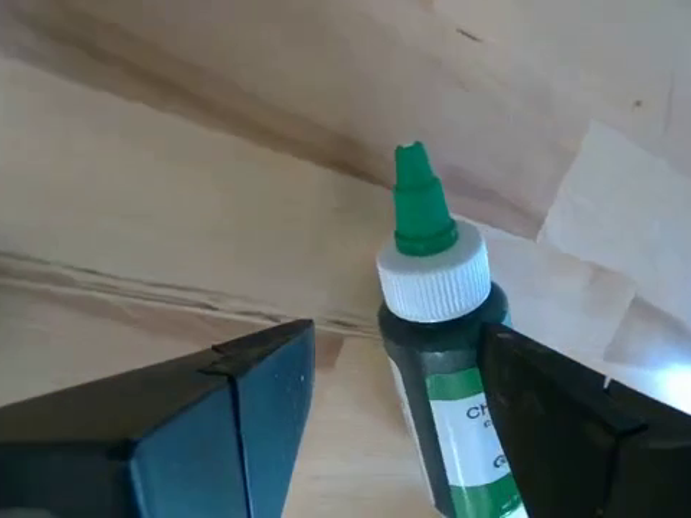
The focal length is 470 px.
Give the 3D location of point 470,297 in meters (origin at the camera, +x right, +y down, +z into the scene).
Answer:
(0.029, 0.009, 0.108)

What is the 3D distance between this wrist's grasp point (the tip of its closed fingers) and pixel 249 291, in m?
0.04

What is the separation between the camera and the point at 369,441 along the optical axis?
0.505 feet

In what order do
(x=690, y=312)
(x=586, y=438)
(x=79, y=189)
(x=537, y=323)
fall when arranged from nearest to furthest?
(x=586, y=438), (x=79, y=189), (x=537, y=323), (x=690, y=312)

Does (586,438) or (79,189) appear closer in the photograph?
(586,438)

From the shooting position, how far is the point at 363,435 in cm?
15.2

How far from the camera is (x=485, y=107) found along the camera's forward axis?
0.416 feet

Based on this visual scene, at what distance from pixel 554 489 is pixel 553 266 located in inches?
4.06

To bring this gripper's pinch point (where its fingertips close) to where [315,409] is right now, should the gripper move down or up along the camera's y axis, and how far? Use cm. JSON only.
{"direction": "down", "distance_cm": 2.6}

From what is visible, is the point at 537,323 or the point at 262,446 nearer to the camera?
the point at 262,446

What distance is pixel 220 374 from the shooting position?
0.227ft

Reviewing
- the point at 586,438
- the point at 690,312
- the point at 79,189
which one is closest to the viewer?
the point at 586,438

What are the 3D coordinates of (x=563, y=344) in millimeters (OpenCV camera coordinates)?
(86, 34, 181)

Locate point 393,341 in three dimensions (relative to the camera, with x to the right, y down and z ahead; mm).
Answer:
(12, 20, 114)

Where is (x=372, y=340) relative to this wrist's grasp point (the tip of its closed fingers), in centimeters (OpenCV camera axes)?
(-0.6, 0.6, 3.1)

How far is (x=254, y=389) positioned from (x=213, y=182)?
52mm

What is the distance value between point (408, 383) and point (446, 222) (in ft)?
0.14

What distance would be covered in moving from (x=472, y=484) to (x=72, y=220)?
0.12 meters

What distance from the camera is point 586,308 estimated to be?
0.18 m

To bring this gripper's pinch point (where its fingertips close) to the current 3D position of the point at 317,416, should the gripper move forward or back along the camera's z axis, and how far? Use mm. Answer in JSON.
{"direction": "forward", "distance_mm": 32}

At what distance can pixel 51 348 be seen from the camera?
10.3 cm

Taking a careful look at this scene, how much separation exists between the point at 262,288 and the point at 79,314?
0.133ft

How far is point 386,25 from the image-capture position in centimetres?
10.8

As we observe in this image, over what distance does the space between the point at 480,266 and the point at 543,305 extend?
73 millimetres

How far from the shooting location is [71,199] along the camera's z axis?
0.09 meters

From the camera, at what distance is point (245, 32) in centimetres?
9.7

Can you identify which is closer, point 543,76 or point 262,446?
point 262,446
